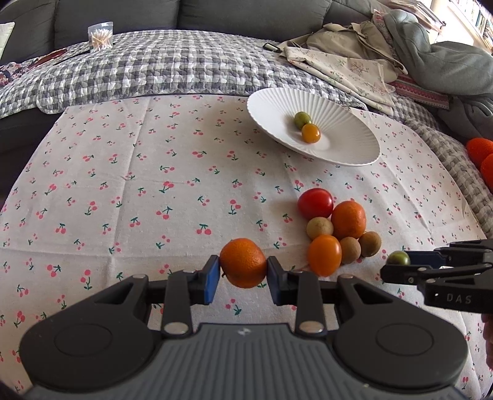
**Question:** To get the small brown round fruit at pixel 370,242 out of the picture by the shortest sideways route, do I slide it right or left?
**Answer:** right

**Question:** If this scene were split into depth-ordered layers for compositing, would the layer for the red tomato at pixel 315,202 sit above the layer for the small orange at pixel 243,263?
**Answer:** no

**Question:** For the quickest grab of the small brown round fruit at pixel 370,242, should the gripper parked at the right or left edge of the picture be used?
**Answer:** right

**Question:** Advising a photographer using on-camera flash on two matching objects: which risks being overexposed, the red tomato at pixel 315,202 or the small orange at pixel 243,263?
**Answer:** the small orange

